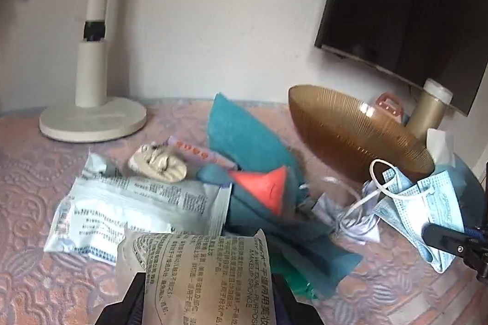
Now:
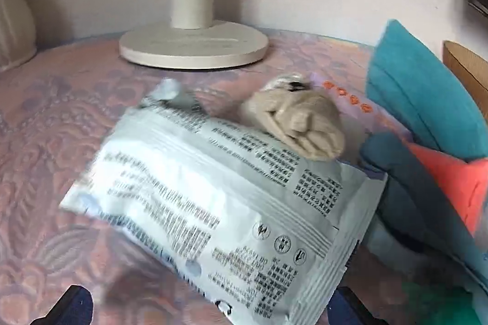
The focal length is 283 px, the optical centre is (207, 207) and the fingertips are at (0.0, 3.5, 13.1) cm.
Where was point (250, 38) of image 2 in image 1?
[133, 112]
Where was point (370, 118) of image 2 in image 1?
[206, 161]
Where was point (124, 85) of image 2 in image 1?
[46, 155]
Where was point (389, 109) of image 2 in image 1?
[222, 152]
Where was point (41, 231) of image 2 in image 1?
[5, 252]
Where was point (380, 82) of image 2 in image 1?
[214, 136]
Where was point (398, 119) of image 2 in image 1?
[227, 157]
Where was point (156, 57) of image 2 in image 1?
[66, 133]
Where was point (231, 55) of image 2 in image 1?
[119, 128]
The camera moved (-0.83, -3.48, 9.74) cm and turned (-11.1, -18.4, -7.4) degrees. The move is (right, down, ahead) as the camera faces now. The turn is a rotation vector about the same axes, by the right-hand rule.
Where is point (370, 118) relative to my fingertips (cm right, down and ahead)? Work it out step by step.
Same point in image 1: (206, 161)
Lens distortion: too large to triangulate
Depth by eye: about 14.9 cm
Right of the camera: about 10.1 cm
Down from the camera: about -5.5 cm
Offset = (right, down, depth) - fingertips = (10.1, -5.5, 14.9) - (0.0, 3.5, 13.1) = (10.1, -9.0, 1.8) cm
If I closed now, would that point be between the fingertips? no
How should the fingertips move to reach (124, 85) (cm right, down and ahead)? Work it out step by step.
Same point in image 1: (46, 155)
Lens distortion: too large to triangulate
Depth by eye: about 21.6 cm
Right of the camera: about -7.0 cm
Down from the camera: about -10.3 cm
Offset = (right, down, depth) - fingertips = (-7.0, -10.3, 21.6) - (0.0, 3.5, 13.1) = (-7.0, -13.8, 8.5) cm
If I closed now, would that point be between the fingertips? no
